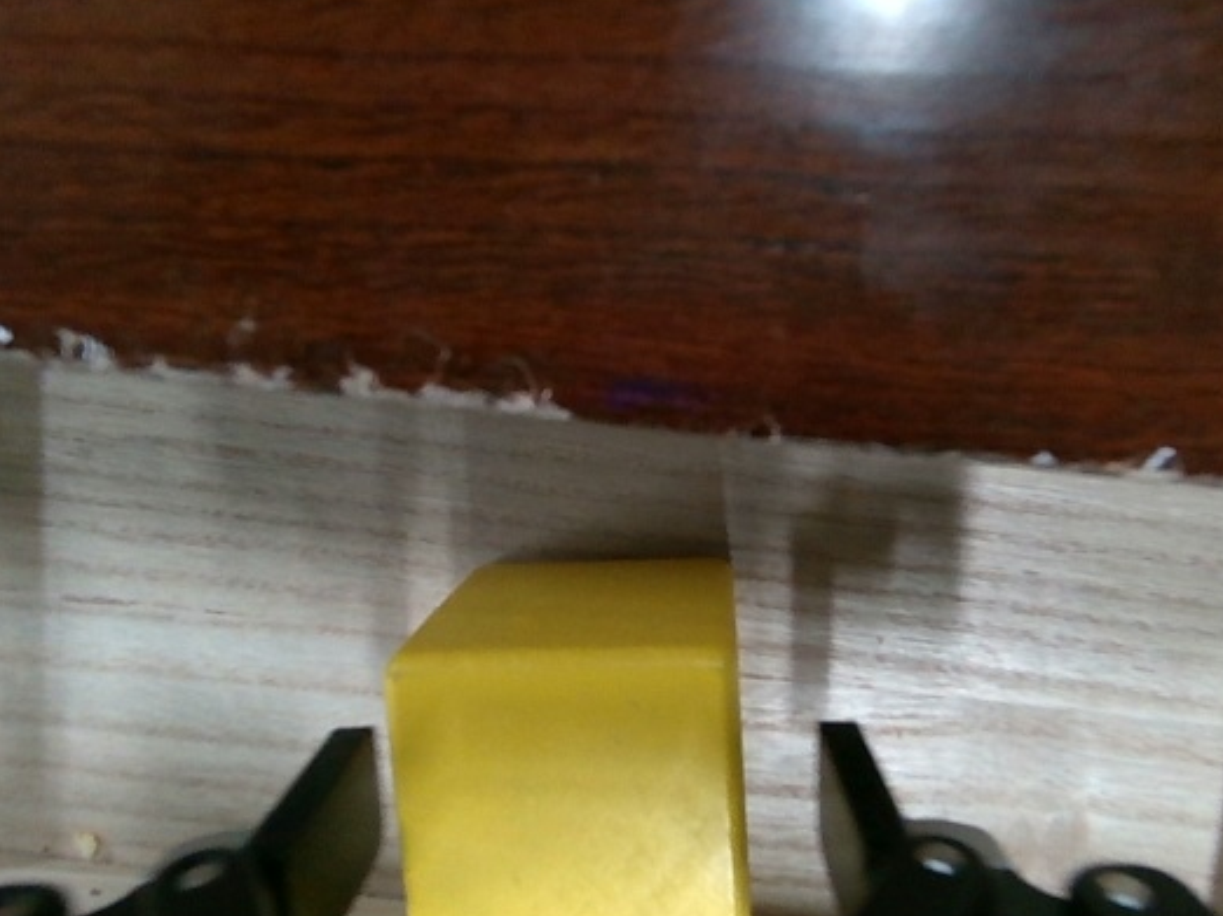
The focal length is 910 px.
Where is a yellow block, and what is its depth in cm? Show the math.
Position in the image: (565, 699)
Endpoints: (396, 784), (740, 765)
Apparent span = √((740 - 396)² + (784 - 765)²) = 345 px
Physical span ≈ 4.9 cm
Distance = focal length · physical span / apparent span = 910 · 4.9 / 345 = 12.9 cm
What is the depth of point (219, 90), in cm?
8.1
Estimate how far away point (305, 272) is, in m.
0.082
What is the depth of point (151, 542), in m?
0.179
